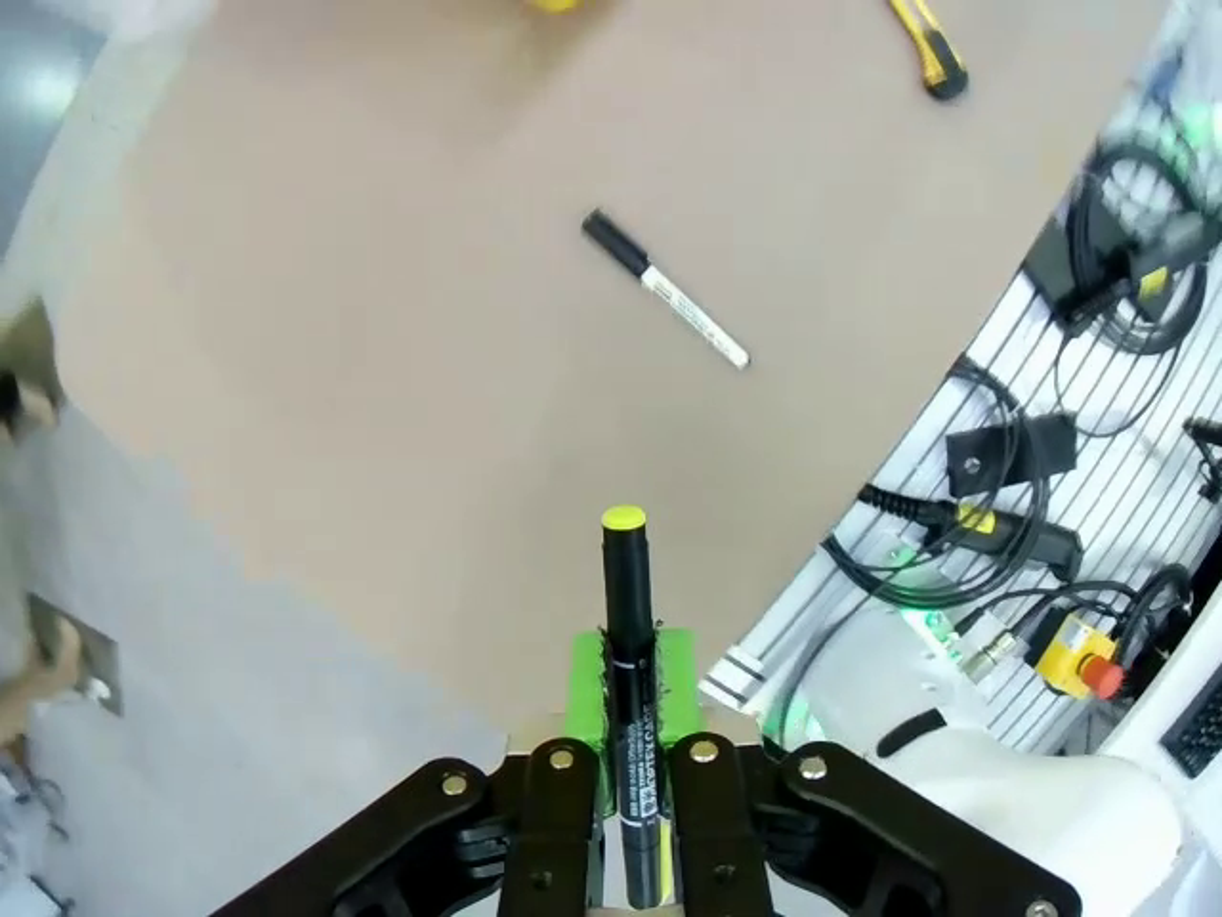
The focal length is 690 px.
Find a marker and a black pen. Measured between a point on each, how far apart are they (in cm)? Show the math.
Marker: at (613, 239), depth ≈ 41.8 cm
Black pen: at (625, 549), depth ≈ 13.2 cm
Gap across the image ≈ 15.7 cm
Depth gap = 41.8 − 13.2 = 28.6 cm
Straight-line distance = √(gap across the image² + depth gap²) = √(15.7² + 28.6²) = 32.6 cm
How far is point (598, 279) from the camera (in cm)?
43.1
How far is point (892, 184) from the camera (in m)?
0.41
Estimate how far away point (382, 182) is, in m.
0.42
